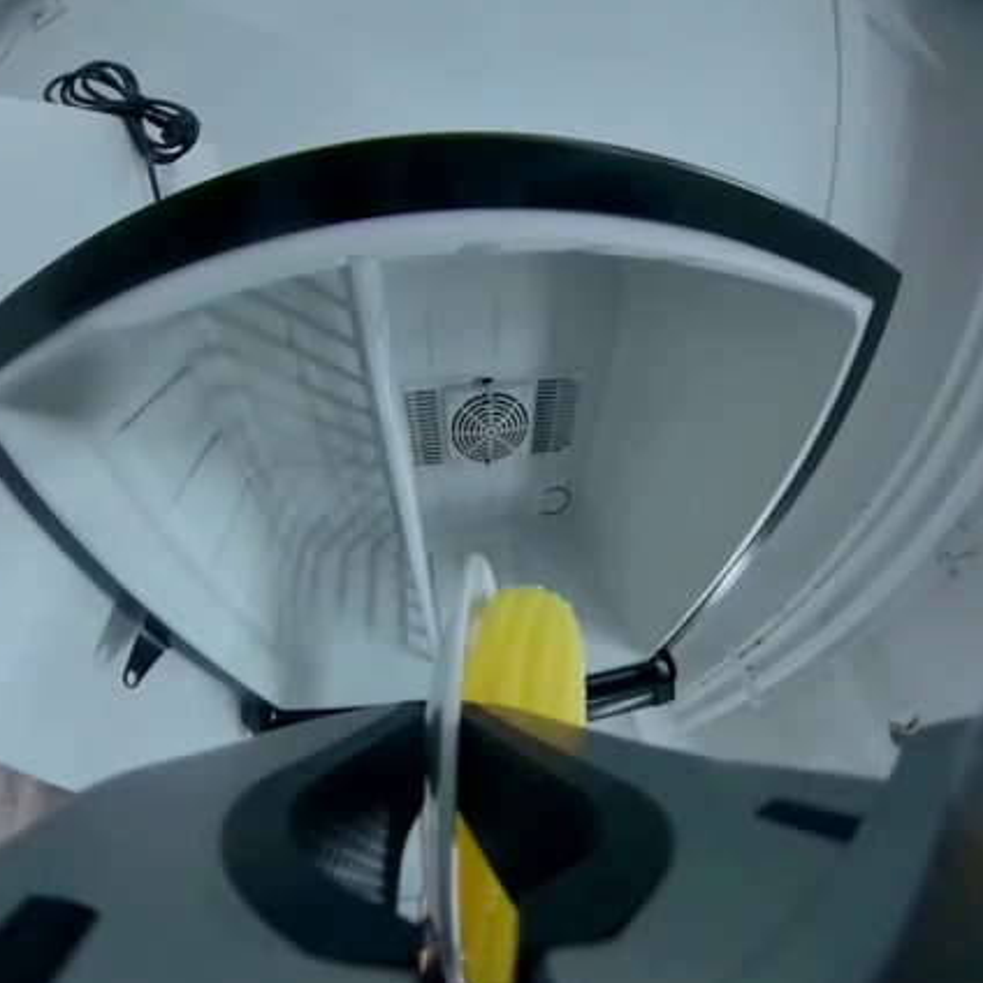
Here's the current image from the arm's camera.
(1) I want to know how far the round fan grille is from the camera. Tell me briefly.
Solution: The round fan grille is at a depth of 343 millimetres.
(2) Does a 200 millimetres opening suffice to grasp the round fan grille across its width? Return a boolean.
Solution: True
